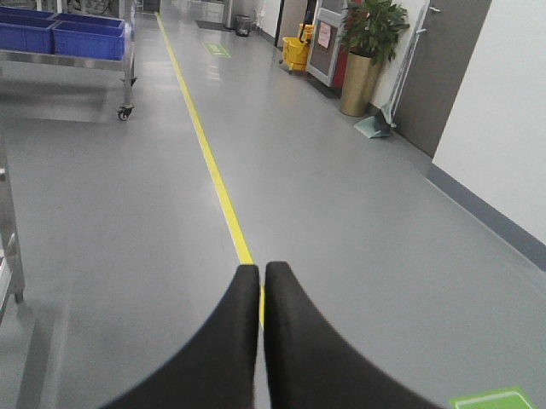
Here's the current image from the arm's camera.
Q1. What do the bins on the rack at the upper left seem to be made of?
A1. They seem to be made of plastic.

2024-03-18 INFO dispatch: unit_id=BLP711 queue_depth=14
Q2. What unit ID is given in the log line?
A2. The unit ID is BLP711.

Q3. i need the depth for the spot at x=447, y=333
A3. 5.1 feet

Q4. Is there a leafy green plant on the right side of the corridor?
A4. Yes, there is a leafy green plant on the right side.

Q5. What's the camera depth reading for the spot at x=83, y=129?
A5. 8.1 feet

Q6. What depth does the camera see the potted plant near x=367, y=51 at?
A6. 11.7 feet

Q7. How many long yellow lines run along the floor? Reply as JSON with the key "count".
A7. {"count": 1}

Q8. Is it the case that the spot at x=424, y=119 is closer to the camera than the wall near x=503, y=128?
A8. No

